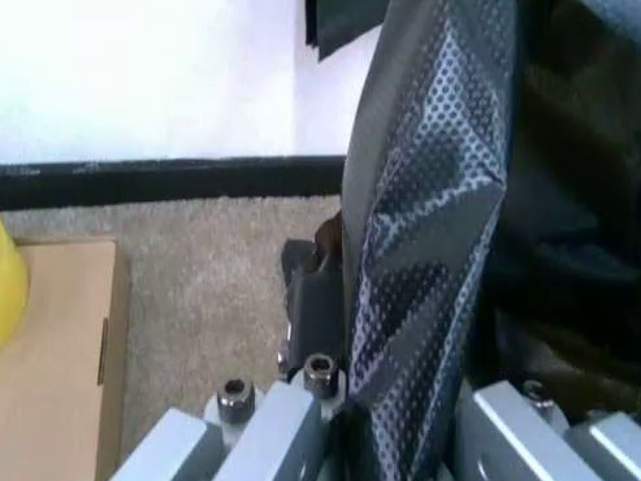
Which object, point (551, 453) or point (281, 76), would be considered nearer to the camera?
point (551, 453)

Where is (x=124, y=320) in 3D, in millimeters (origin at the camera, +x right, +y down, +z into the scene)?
(-211, 65, 446)

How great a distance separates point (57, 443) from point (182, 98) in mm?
274

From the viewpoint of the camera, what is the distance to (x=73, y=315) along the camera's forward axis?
39.5 cm

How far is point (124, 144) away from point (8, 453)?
0.845 ft

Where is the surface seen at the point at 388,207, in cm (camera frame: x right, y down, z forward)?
(1.4, -0.5, 8.7)

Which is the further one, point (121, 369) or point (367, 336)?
point (121, 369)

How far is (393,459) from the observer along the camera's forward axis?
0.083 meters

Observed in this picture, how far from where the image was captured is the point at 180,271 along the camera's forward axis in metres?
0.499

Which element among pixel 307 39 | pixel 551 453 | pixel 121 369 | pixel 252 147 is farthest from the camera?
pixel 252 147

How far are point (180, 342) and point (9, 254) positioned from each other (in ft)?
0.557

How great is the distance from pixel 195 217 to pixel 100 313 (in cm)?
16.2

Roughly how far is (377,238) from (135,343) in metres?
0.431

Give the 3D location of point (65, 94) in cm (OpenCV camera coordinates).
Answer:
(-25.4, -10.9, 42.0)

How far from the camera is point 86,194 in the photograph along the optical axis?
1.648 ft

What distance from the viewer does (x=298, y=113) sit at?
491 millimetres

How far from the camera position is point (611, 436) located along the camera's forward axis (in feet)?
0.246

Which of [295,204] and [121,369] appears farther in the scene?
[295,204]

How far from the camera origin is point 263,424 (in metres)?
0.078

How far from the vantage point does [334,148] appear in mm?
536

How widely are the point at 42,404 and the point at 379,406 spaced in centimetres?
38.0

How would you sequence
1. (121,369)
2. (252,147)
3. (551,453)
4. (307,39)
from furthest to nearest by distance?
(252,147)
(121,369)
(307,39)
(551,453)

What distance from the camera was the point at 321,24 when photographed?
0.337 meters
